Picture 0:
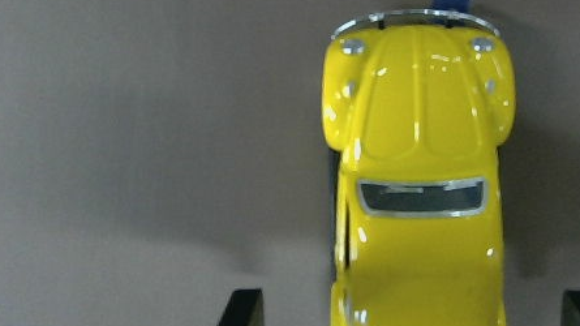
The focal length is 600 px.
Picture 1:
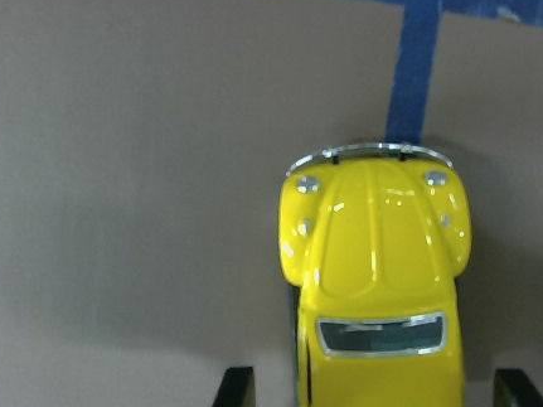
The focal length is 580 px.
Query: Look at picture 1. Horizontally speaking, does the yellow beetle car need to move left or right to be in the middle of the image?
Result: Left.
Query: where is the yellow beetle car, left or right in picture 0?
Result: Right.
